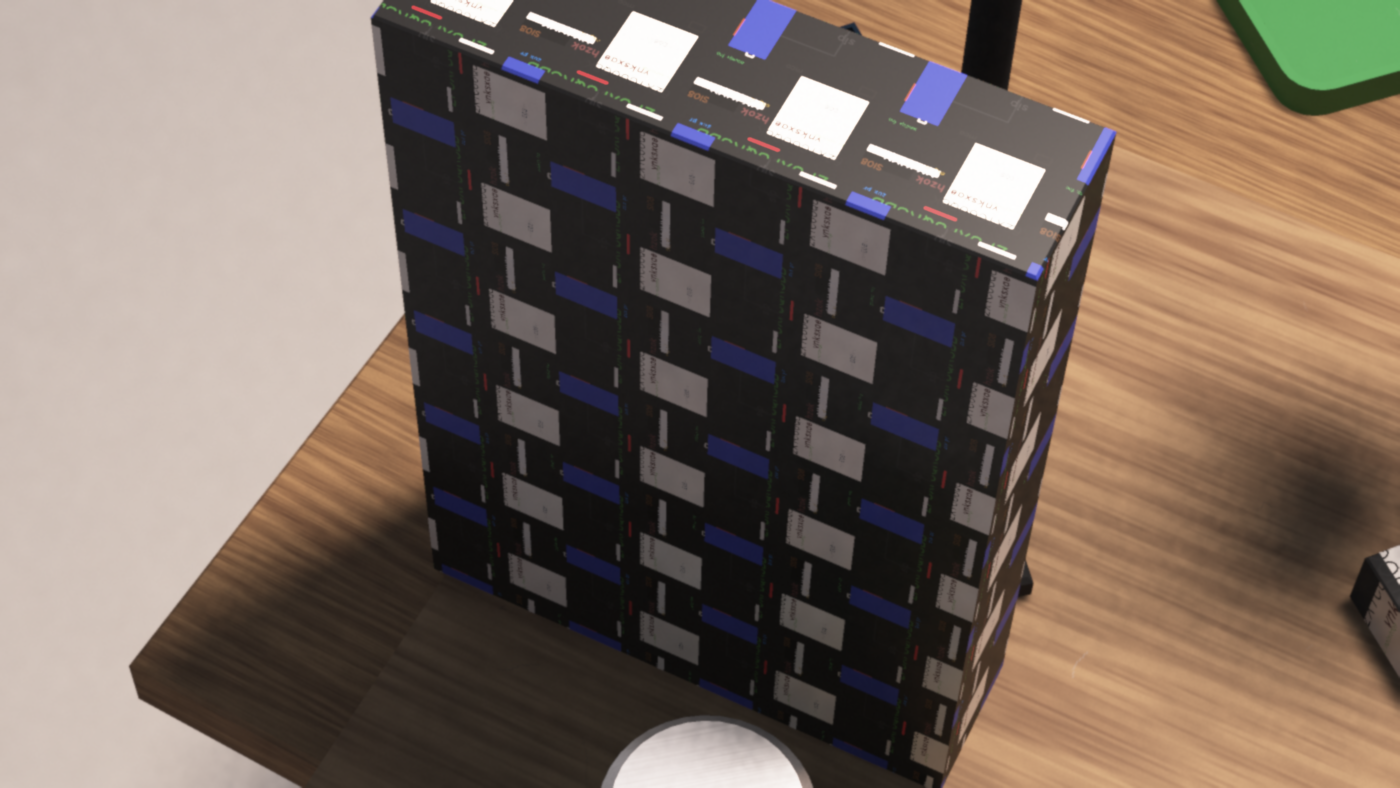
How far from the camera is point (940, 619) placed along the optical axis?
35.64 inches

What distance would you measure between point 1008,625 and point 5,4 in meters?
1.444

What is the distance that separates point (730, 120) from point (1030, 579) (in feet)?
1.019

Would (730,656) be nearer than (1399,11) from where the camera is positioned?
Yes

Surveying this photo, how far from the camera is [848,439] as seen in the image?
2.790 feet

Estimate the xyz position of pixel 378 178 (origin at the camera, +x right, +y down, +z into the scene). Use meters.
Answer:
(-0.238, -0.160, 2.138)

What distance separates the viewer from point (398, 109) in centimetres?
82.6

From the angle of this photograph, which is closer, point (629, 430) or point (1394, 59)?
point (629, 430)

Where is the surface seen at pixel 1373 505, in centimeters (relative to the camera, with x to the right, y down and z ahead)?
(24.9, 4.1, 106.6)

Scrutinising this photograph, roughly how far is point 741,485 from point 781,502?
14mm

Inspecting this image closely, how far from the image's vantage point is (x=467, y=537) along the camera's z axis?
101.2 centimetres

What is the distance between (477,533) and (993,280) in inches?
11.87

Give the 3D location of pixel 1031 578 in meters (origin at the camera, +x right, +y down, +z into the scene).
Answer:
(0.119, 0.066, 1.034)

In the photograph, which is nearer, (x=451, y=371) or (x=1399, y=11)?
(x=451, y=371)

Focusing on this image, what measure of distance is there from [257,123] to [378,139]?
0.093 meters

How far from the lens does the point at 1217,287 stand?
1.121 meters

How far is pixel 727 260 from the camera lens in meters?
0.808

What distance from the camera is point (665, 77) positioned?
0.786m

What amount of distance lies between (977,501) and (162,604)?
1.177 metres

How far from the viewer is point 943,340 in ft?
2.592

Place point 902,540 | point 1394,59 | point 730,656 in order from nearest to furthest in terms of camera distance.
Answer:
point 902,540, point 730,656, point 1394,59

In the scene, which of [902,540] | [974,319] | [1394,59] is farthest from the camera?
[1394,59]

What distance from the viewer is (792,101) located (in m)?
0.782
